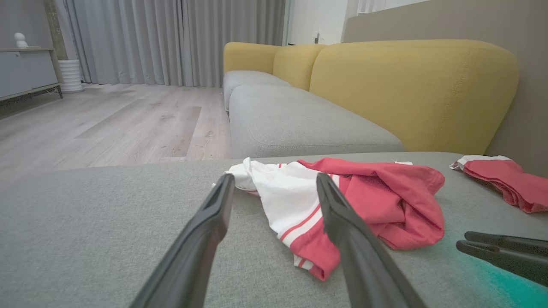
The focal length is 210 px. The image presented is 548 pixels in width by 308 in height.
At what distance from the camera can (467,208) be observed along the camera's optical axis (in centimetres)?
30.9

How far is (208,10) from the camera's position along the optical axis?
287.6 centimetres

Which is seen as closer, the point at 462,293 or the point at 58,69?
the point at 462,293

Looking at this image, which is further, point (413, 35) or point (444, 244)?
point (413, 35)

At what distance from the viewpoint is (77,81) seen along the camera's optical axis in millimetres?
2292

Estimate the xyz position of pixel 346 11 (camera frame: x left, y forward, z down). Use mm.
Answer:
(-572, 1607, -1197)

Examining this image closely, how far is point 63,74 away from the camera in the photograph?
2.164 metres

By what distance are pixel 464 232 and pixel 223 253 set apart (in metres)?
0.304

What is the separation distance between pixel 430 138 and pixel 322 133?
14.93 inches

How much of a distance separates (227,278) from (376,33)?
65.11 inches

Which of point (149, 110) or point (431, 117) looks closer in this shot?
point (431, 117)

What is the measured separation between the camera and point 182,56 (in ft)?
10.009

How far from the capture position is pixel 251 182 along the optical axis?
0.269 m

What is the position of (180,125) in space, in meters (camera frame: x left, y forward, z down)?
(0.728, 1.619, -0.293)

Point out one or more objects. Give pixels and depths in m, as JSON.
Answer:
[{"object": "garment", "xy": [376, 200], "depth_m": 0.245}]

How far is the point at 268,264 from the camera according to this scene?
0.670 feet

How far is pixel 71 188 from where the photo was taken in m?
0.292

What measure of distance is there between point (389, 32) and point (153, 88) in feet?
9.354
